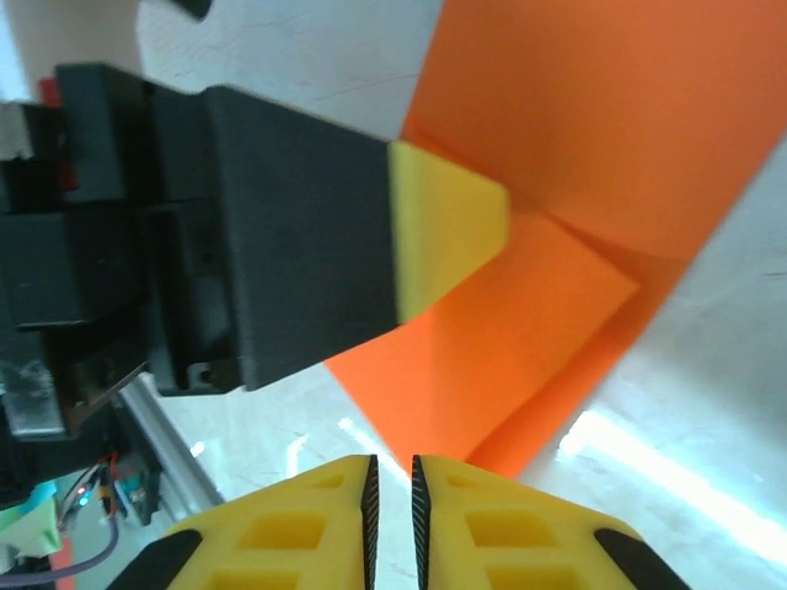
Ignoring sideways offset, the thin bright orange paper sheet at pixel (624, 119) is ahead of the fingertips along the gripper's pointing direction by 5.1 centimetres.
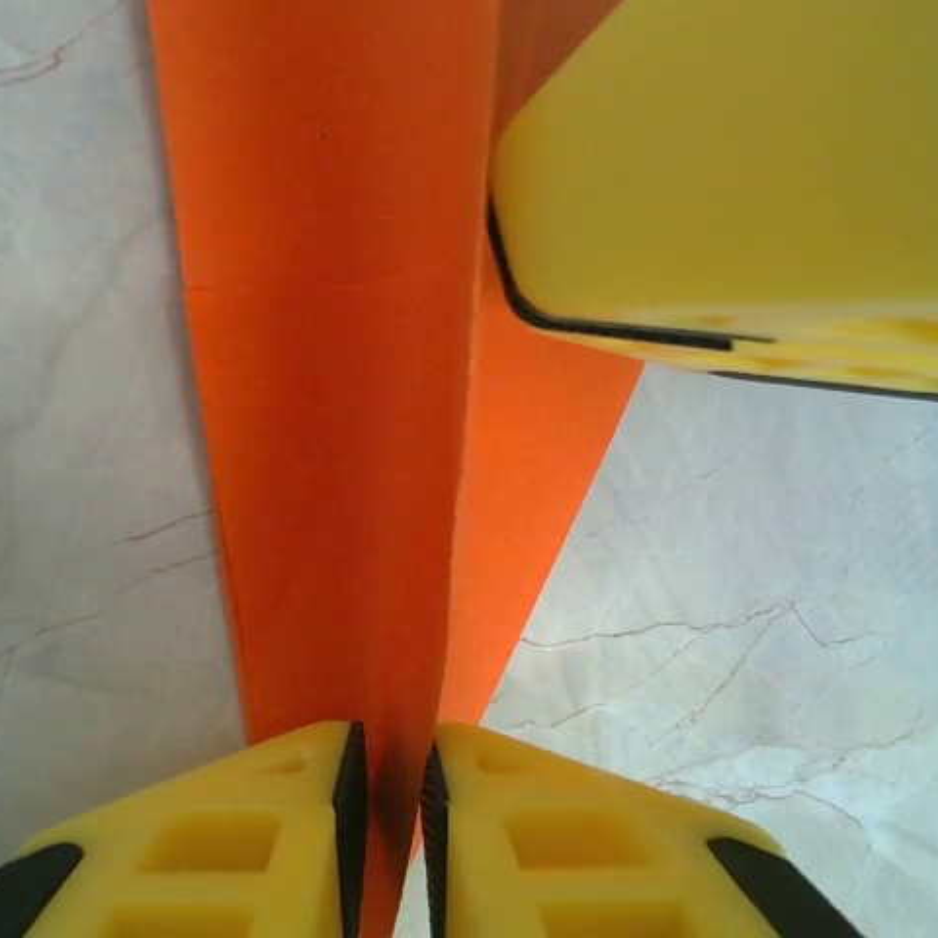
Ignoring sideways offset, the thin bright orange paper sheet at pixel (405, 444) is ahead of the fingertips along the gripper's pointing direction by 2.2 centimetres.
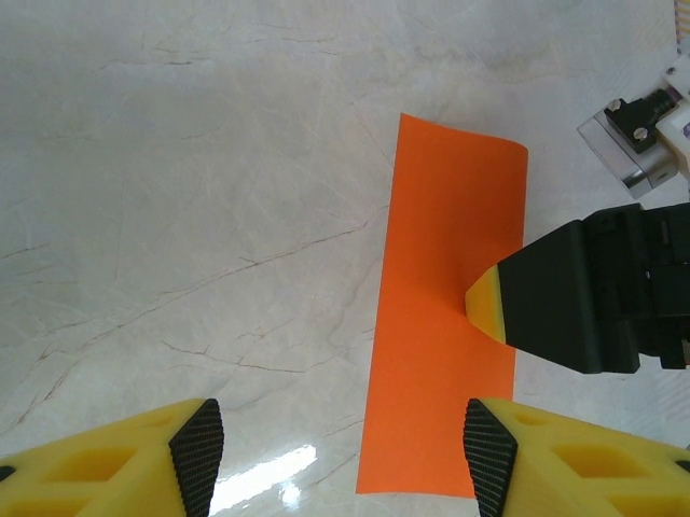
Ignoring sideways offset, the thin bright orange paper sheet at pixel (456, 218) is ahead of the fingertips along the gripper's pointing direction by 15.9 centimetres.
